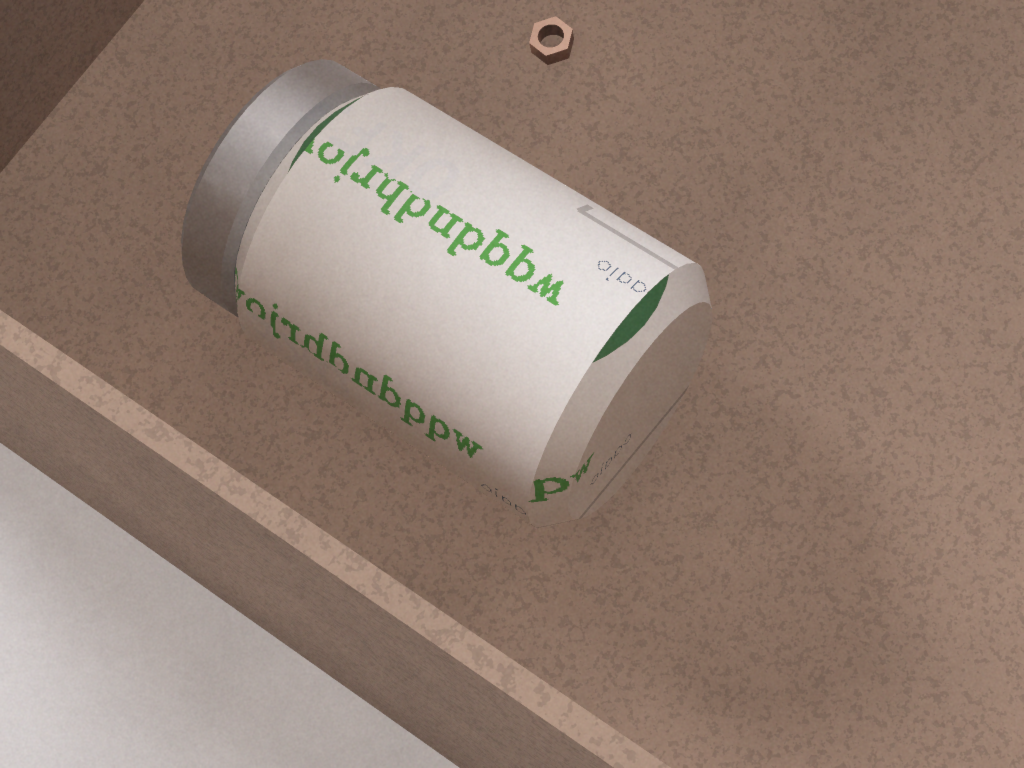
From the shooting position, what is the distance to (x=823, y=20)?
0.517 metres

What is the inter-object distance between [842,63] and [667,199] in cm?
5.5

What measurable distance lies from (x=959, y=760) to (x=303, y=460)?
6.36 inches

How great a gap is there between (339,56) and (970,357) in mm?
172

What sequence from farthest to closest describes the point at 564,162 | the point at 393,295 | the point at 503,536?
the point at 564,162 → the point at 503,536 → the point at 393,295

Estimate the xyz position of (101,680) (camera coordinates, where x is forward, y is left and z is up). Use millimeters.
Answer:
(481, 93, -67)

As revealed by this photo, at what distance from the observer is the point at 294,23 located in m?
0.533

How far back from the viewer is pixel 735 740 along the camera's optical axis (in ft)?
1.501

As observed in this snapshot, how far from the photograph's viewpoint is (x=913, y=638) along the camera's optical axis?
46.1 cm

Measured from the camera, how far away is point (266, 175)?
450mm

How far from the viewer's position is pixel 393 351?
438 millimetres

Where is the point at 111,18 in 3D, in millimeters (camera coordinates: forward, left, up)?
(532, 100, 92)

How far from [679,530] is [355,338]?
0.089 metres

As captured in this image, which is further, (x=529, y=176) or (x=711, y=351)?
(x=711, y=351)

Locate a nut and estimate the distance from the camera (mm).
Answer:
[548,30], 522 mm

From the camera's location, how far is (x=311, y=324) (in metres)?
0.447

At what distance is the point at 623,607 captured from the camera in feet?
1.544

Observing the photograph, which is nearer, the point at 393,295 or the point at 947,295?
the point at 393,295
